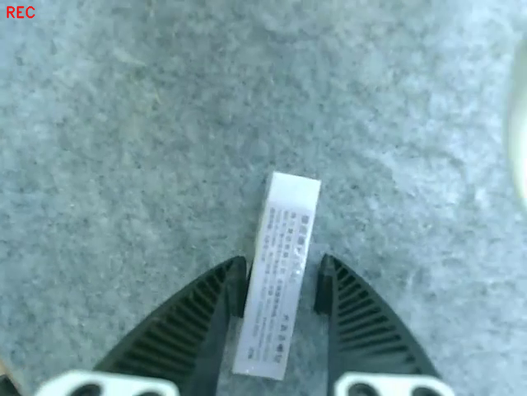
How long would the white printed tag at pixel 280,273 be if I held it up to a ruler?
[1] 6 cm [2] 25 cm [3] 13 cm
1
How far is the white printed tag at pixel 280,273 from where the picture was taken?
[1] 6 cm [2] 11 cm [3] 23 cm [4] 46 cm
2
